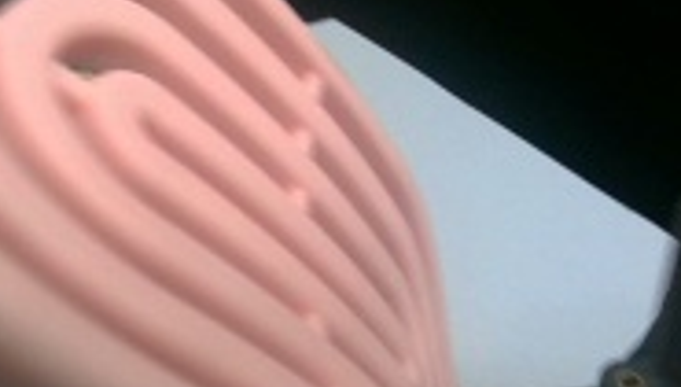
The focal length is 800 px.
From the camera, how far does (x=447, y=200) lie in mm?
469

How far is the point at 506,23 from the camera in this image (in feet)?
3.978

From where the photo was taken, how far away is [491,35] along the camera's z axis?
4.020 feet

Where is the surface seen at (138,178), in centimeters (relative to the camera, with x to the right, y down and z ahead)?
(-1.7, -0.1, 6.4)

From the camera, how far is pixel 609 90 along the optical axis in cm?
115.7

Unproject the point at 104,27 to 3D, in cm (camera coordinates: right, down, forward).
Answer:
(-2.2, -1.5, 7.2)

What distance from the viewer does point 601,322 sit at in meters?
0.426

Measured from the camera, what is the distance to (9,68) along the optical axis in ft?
0.195

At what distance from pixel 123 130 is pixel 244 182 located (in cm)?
1.6

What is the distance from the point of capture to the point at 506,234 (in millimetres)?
461

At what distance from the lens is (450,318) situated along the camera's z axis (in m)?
0.391

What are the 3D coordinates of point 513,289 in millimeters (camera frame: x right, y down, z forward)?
(86, 49, 424)

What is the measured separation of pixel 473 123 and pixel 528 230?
10.6 cm

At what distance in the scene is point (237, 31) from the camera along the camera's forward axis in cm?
9.1
